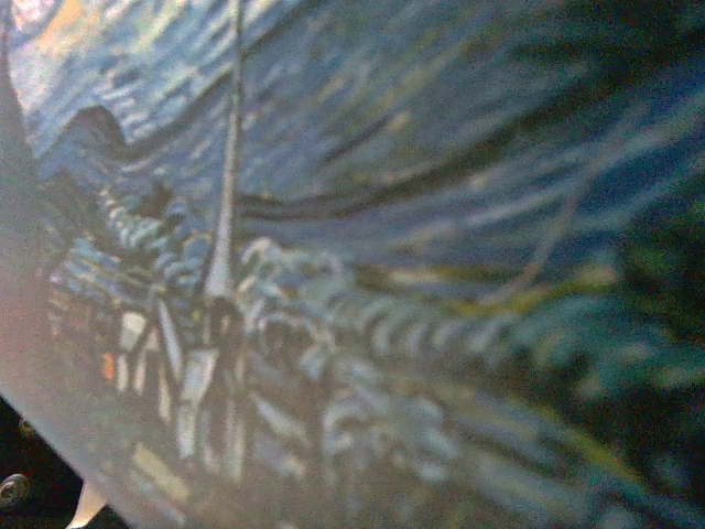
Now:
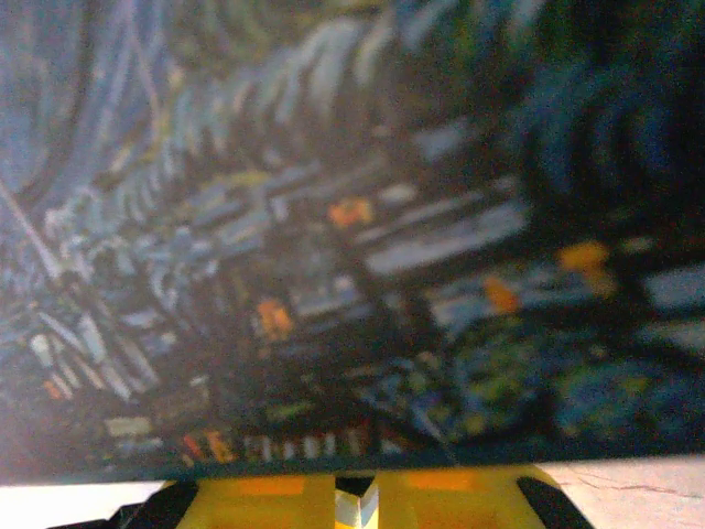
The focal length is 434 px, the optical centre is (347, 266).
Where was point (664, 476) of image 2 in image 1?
out of view
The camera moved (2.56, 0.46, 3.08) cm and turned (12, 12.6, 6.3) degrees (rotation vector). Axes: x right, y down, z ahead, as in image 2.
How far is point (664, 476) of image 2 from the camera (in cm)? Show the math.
Same point in image 1: out of view, so can't triangulate
Estimated depth ≈ 10.1 cm
